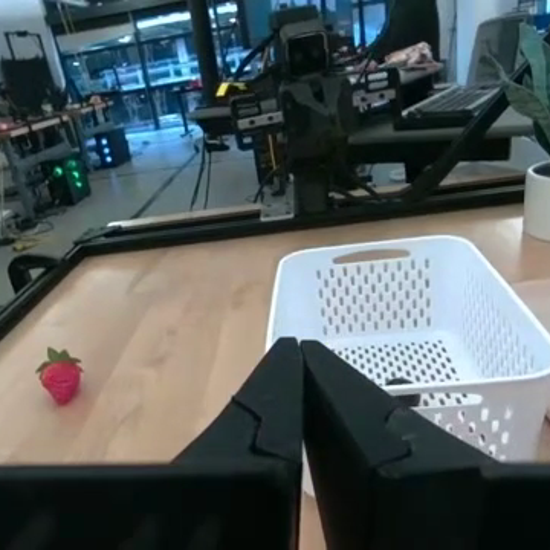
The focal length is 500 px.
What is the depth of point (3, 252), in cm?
345.6
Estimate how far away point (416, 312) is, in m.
0.409
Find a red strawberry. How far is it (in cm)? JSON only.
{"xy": [60, 372], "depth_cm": 40.3}
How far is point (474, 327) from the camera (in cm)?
35.4
